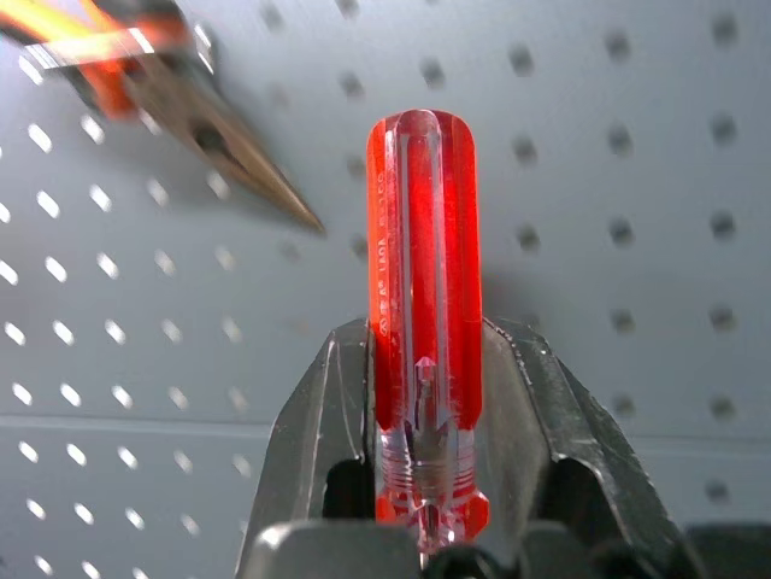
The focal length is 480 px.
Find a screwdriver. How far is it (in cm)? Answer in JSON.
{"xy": [422, 165], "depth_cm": 9.2}
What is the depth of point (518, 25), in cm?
12.5
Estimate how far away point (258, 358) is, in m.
0.15
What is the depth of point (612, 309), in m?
0.13
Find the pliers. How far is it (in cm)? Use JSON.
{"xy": [122, 77], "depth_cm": 12.3}
